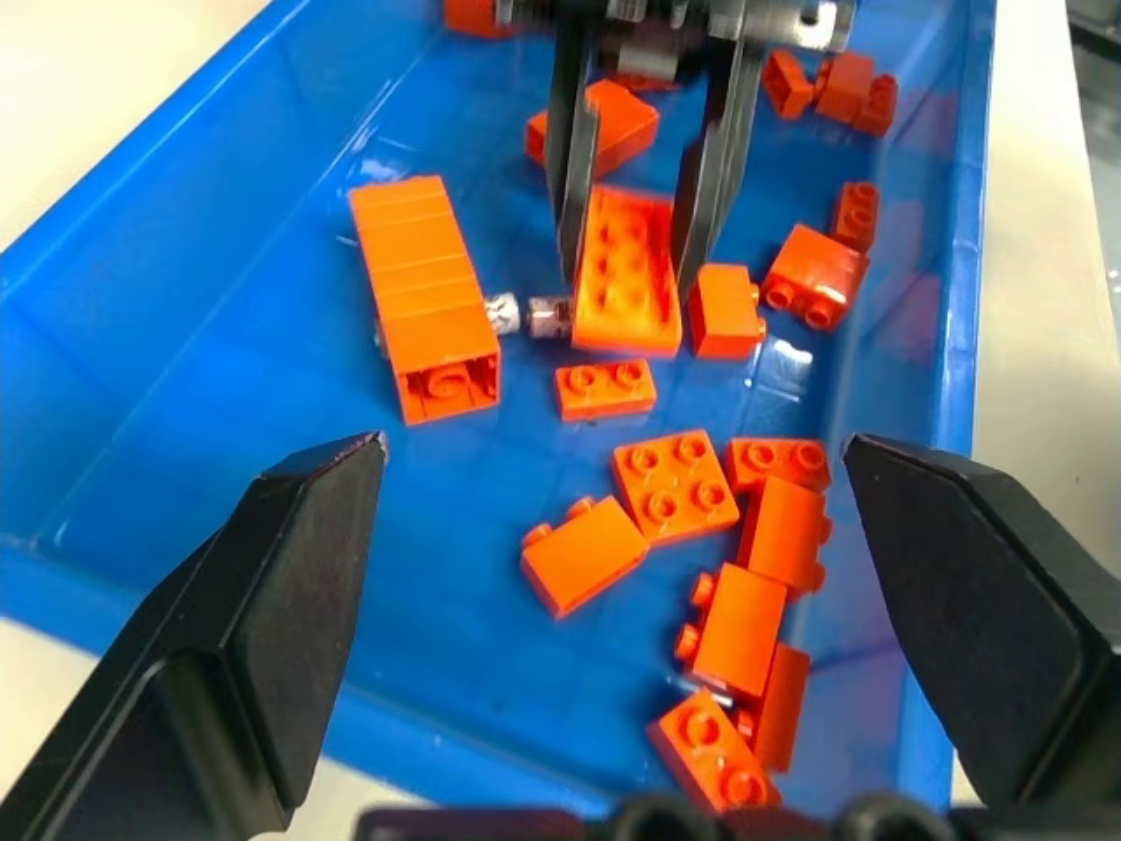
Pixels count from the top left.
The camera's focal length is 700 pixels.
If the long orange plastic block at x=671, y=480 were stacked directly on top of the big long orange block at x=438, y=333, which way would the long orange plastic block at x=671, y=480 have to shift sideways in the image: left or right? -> Left
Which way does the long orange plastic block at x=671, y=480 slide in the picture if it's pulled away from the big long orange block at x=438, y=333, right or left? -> Right
